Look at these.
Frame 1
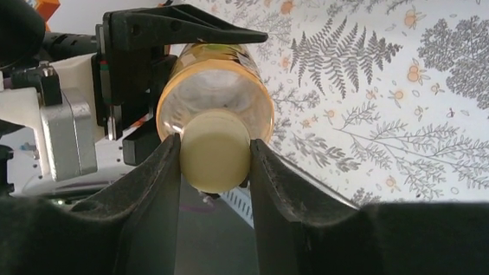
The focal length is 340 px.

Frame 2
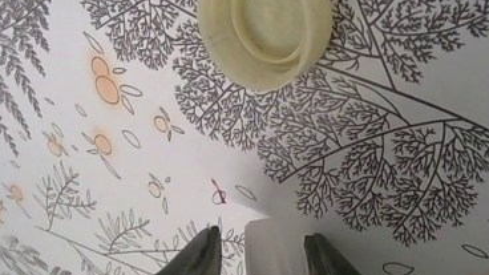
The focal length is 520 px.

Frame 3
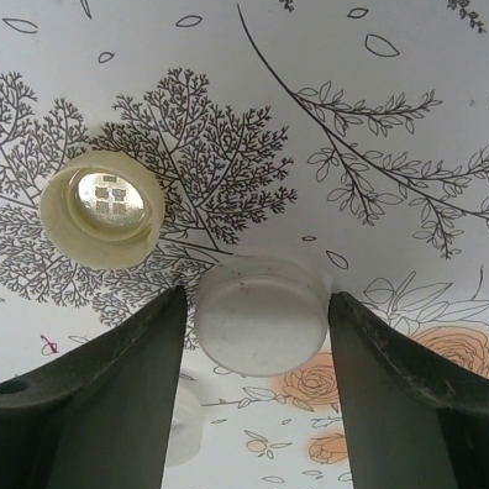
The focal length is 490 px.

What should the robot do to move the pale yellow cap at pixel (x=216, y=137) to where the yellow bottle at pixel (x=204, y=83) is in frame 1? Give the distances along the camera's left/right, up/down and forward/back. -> 6 millimetres left, then 23 millimetres up, then 35 millimetres forward
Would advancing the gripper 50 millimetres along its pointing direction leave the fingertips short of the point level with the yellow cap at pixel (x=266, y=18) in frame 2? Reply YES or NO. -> NO
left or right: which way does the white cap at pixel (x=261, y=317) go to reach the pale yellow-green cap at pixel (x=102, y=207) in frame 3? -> left
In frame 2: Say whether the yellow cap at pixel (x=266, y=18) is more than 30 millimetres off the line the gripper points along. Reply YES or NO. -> YES
